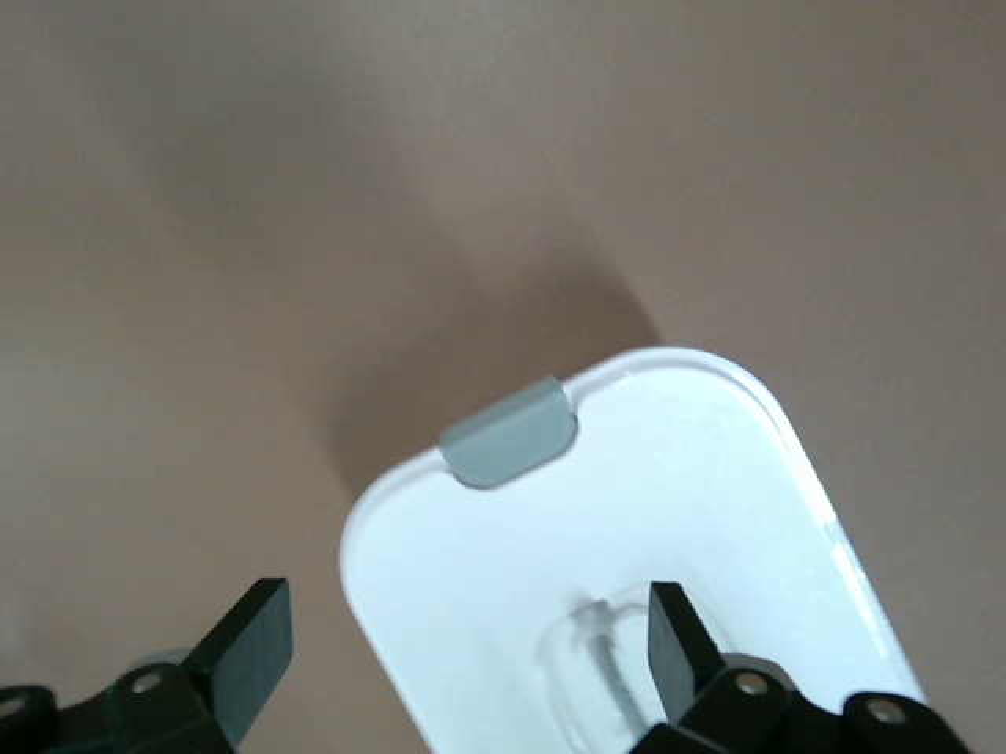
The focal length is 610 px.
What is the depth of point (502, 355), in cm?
43.9
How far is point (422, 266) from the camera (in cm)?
43.3
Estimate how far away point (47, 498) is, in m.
0.486
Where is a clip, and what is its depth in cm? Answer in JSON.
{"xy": [503, 431], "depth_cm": 28.0}
